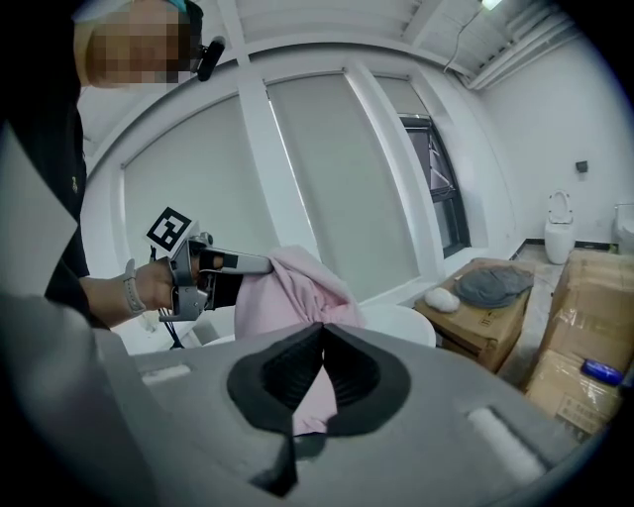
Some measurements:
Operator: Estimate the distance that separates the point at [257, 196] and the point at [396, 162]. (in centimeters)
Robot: It's about 113.3 cm.
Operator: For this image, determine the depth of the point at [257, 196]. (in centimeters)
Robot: I'd say 102.3 cm.
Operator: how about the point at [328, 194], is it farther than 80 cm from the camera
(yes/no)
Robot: Yes.
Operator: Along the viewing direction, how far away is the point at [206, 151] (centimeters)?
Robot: 93.5 cm from the camera.
